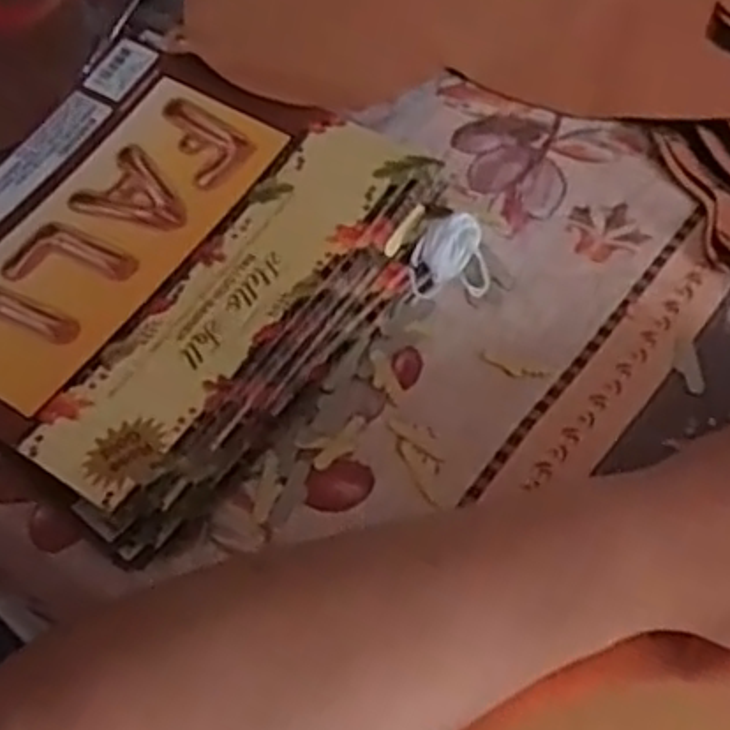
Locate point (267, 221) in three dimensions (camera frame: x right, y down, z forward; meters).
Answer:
(-0.041, -0.060, 0.423)

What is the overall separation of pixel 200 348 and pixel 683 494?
0.18 metres

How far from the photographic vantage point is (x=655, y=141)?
47.8 centimetres

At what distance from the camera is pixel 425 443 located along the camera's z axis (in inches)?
15.63

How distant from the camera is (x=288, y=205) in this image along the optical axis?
427 millimetres

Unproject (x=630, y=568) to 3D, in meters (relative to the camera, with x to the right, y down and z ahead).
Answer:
(0.084, 0.064, 0.323)

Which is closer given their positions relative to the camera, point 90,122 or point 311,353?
point 311,353

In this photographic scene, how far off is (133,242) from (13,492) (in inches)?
4.43

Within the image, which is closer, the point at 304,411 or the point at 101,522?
the point at 101,522

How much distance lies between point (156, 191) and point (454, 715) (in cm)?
24.8

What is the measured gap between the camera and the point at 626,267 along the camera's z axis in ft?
1.45

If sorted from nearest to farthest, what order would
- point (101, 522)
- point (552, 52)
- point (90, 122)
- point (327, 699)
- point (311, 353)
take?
point (327, 699) → point (101, 522) → point (311, 353) → point (90, 122) → point (552, 52)

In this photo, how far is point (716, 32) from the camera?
0.51 metres

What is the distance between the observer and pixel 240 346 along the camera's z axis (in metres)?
0.39

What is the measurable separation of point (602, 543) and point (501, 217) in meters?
0.18

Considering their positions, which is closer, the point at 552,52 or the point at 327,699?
the point at 327,699

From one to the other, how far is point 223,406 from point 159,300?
5.6cm

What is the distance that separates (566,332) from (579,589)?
134mm

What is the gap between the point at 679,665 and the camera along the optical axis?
35.5 cm

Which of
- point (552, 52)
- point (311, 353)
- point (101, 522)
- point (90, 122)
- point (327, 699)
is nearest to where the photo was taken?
point (327, 699)

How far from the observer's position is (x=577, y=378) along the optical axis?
1.351ft

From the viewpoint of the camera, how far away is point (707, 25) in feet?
1.67

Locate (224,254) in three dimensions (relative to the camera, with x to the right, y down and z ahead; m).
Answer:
(-0.058, -0.045, 0.414)
